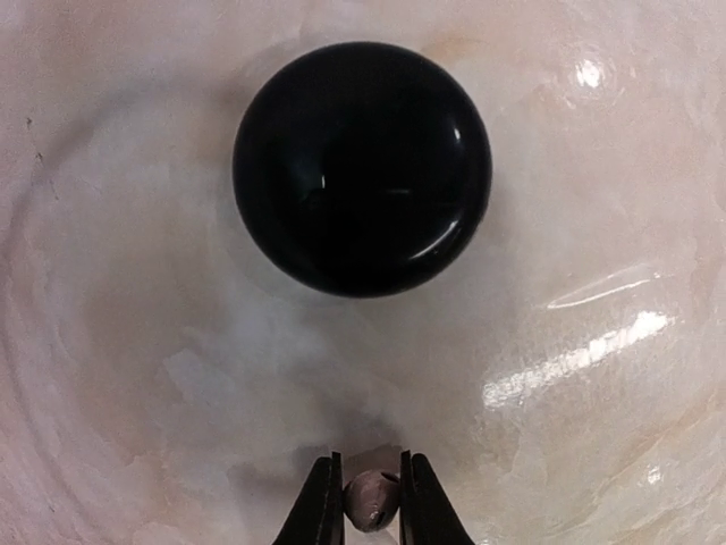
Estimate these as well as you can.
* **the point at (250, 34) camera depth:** 0.080 meters
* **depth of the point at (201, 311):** 0.094 meters
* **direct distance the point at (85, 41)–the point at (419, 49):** 0.092 meters
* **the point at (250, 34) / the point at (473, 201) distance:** 0.064 meters
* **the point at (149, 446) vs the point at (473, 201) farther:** the point at (149, 446)
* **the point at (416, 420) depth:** 0.097 meters
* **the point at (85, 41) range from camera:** 0.081 meters
